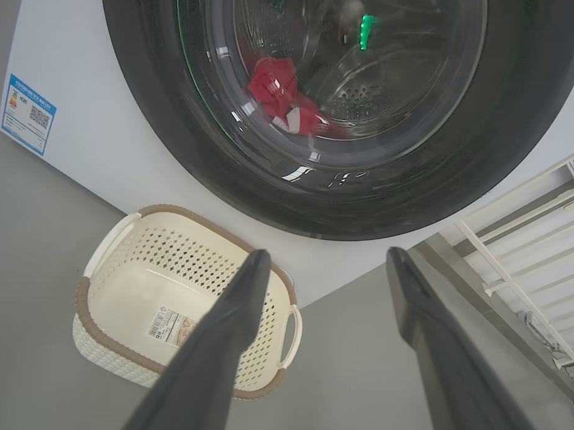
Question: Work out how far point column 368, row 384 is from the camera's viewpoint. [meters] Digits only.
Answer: 0.704

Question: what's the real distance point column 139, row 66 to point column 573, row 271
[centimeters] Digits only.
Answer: 190.9

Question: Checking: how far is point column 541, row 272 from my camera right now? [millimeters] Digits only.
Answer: 1354

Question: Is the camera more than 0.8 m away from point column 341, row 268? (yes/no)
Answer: no

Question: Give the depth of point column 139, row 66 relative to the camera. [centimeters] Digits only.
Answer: 33.4

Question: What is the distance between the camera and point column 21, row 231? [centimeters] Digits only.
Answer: 44.9

